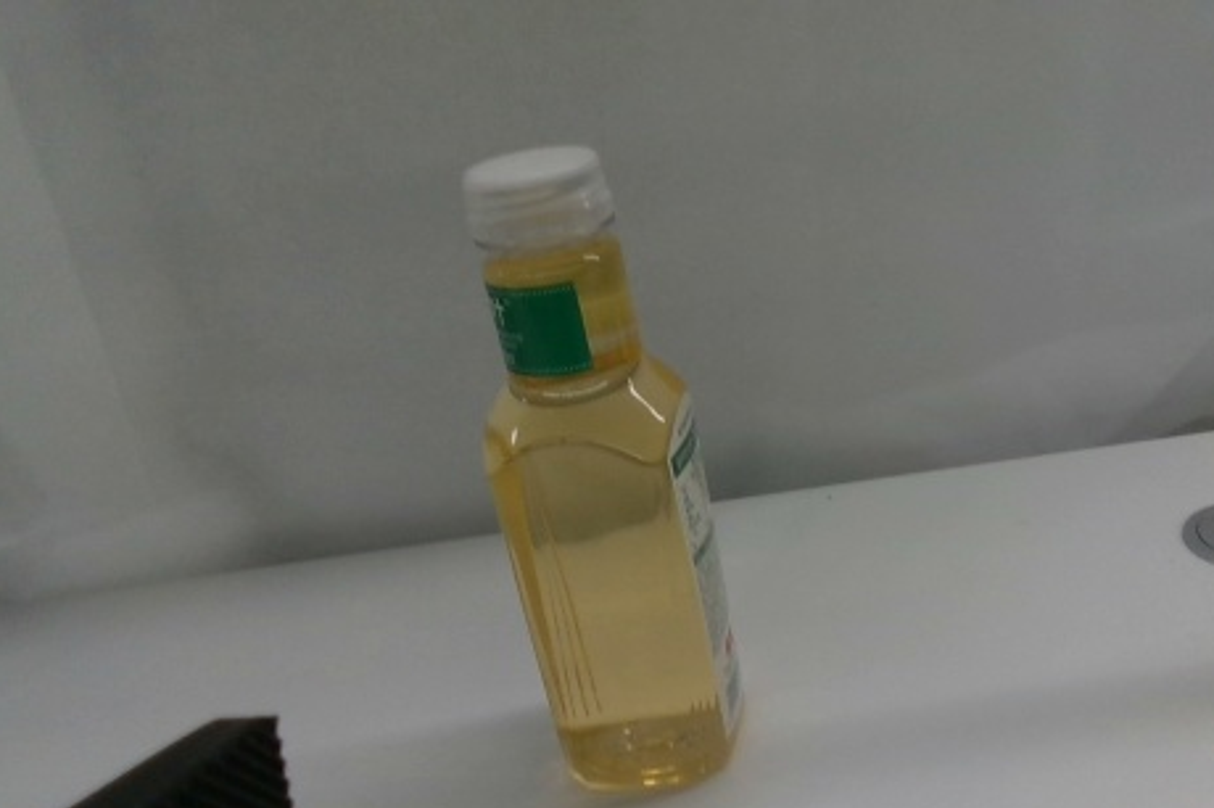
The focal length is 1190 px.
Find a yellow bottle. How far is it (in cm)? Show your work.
Location: (608, 529)
Endpoints: (521, 151), (671, 788)
Apparent size = sqrt((671 - 521)**2 + (788 - 151)**2) = 654 px
Physical size ~ 20.6 cm
Distance from the camera = focal length * physical size / apparent size = 1190 * 20.6 / 654 = 37.5 cm
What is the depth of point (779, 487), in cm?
60.9
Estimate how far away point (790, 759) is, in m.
0.401
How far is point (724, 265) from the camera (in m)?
0.554
